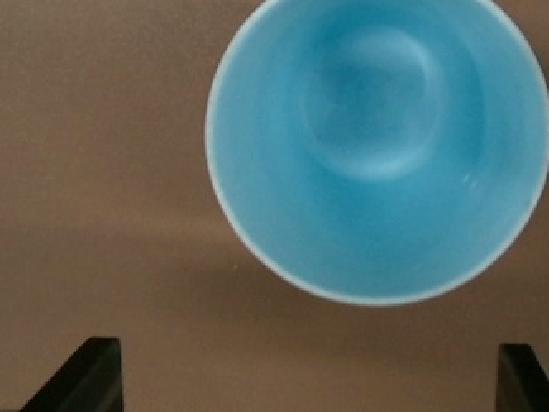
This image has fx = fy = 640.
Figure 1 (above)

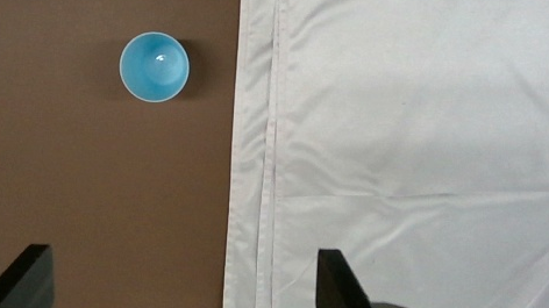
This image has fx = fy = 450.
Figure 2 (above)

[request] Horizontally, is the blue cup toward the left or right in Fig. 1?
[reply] right
